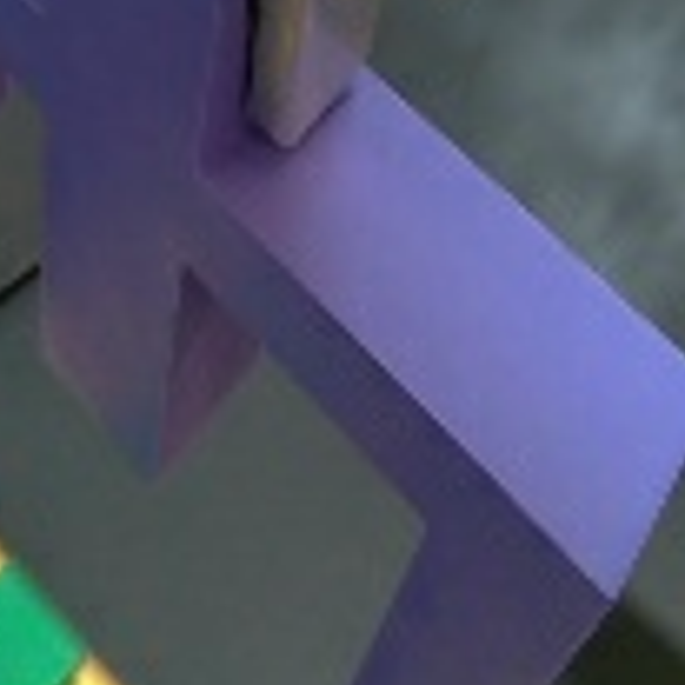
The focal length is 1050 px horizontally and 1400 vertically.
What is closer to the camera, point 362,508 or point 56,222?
point 56,222

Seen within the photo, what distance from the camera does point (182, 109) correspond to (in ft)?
0.431

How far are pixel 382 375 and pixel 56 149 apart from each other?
0.059 meters

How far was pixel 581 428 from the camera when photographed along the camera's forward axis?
0.442 feet

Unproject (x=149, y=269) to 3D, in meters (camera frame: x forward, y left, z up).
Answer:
(0.155, 0.029, 0.008)

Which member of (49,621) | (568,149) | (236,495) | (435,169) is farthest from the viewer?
(568,149)

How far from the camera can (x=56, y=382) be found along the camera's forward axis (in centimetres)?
51.1

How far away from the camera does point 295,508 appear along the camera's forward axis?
51.5cm

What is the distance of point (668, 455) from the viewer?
13.6cm

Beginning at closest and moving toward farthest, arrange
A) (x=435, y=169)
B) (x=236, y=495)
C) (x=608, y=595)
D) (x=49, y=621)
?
(x=608, y=595), (x=435, y=169), (x=49, y=621), (x=236, y=495)

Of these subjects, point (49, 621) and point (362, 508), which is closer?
point (49, 621)

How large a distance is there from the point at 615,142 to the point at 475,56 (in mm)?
92

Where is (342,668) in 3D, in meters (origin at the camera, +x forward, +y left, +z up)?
(0.474, 0.002, -0.105)

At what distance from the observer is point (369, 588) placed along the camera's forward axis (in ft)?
1.651

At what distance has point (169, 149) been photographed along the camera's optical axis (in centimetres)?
13.8

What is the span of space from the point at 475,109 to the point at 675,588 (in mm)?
239

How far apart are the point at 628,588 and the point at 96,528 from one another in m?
0.264

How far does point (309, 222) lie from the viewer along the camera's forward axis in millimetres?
138

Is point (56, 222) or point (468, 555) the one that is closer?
point (468, 555)

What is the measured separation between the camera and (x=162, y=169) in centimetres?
14.0

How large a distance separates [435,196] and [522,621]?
0.042 metres

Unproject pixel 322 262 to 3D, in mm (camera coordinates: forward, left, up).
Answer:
(136, 3, 8)

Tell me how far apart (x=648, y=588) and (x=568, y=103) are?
0.737 feet
